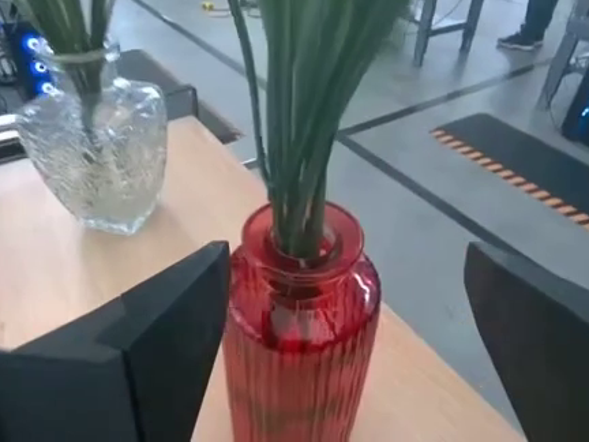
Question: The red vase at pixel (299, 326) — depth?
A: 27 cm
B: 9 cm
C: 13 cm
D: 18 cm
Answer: C: 13 cm

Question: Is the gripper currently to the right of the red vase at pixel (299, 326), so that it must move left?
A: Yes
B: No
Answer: A: Yes

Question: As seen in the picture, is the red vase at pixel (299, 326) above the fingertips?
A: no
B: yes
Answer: A: no

